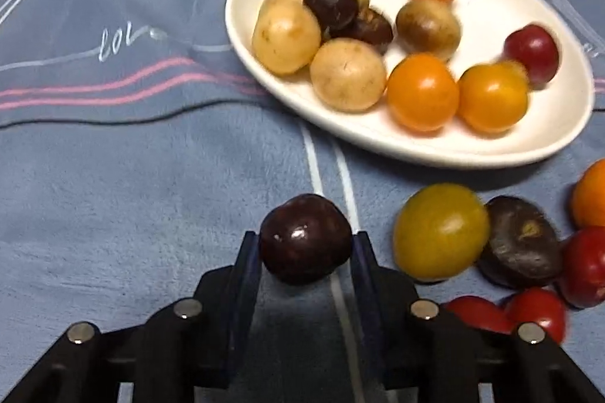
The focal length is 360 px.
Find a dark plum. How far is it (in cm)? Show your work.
Pixel: (306, 238)
Edges: (264, 264), (344, 216)
Span in the image = √((344 - 264)² + (264 - 216)²) = 93 px
True span ≈ 3.0 cm
Distance from the camera = focal length · true span / span in the image = 360 · 3.0 / 93 = 11.6 cm
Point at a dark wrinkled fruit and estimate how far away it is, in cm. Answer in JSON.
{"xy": [522, 241], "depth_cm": 13.1}
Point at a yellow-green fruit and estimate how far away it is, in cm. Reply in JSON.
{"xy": [441, 232], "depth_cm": 12.5}
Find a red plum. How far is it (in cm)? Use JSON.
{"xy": [594, 265], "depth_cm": 11.3}
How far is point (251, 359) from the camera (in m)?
0.121
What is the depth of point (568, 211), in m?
0.162
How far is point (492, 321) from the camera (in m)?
0.106
